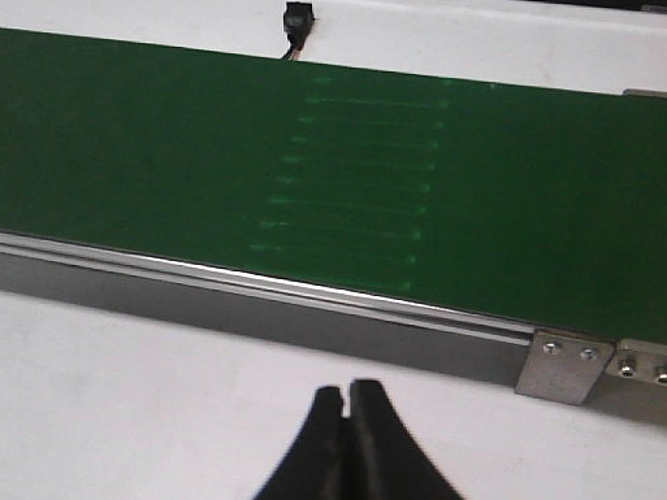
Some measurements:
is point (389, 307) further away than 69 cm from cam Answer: no
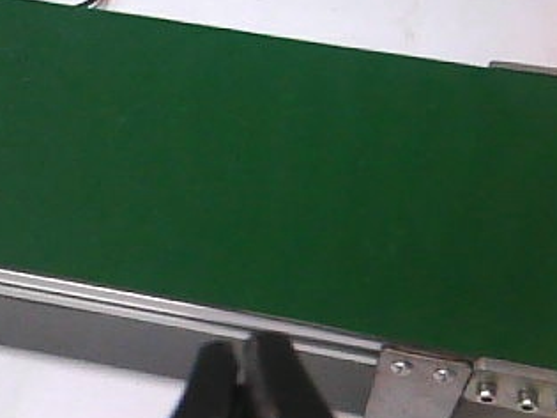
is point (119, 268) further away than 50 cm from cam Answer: no
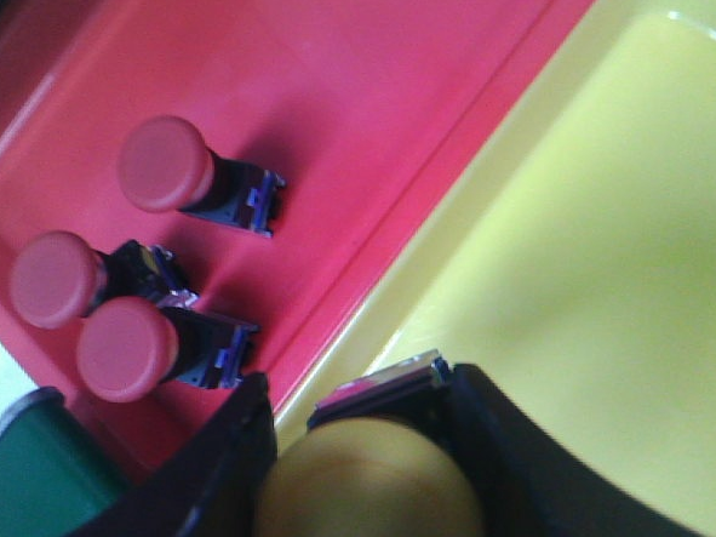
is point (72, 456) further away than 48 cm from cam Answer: no
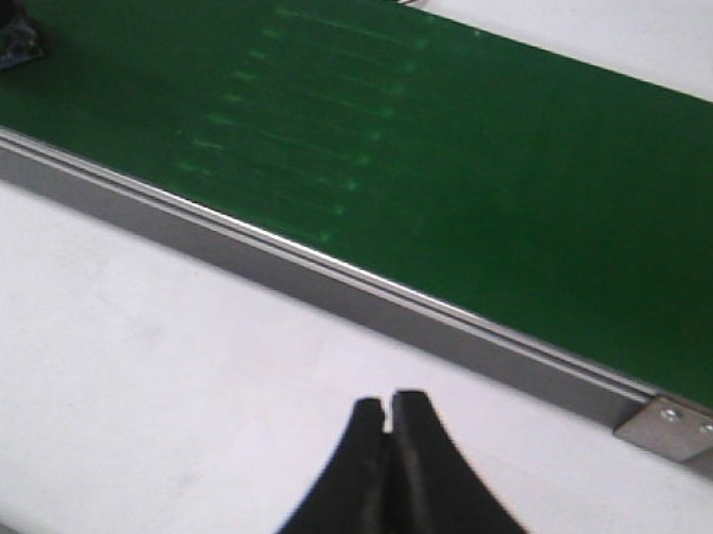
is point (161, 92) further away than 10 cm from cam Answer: yes
